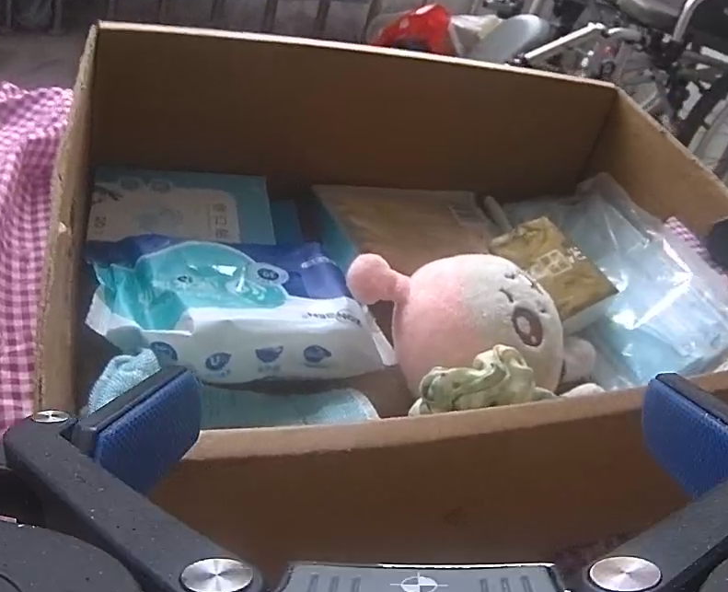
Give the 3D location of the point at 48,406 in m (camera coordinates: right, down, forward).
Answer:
(-0.084, 0.031, 0.169)

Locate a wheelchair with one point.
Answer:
(678,5)

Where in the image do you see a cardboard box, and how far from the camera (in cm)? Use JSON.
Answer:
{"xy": [421, 493], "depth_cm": 20.7}

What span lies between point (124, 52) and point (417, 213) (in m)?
0.206

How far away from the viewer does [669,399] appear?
0.380 feet

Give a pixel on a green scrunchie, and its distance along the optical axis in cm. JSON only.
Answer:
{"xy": [480, 377], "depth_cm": 26.8}

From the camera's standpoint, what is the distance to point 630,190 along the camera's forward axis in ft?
1.471

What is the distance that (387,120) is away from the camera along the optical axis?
1.376 feet

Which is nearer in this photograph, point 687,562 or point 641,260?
point 687,562

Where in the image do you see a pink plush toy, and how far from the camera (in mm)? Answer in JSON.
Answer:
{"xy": [476, 318], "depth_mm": 296}

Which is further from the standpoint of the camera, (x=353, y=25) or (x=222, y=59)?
(x=353, y=25)

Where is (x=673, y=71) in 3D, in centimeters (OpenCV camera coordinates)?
(58.1, -41.5, 115.9)

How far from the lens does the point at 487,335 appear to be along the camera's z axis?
29.3 centimetres

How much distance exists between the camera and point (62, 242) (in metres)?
0.220

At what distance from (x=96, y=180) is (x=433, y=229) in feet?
0.679

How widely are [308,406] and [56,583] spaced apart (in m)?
0.242

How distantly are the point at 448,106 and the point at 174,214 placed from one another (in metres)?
0.184

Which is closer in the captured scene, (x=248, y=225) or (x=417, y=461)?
(x=417, y=461)

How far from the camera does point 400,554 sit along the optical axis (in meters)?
0.235

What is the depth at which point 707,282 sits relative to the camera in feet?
1.256

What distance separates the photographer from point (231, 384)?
0.973ft
